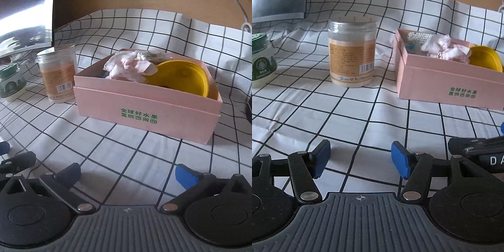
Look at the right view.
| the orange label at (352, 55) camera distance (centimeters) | 23 |
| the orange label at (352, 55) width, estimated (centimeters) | 7 |
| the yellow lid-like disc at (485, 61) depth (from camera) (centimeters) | 24 |
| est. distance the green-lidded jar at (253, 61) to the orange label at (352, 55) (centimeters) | 16 |
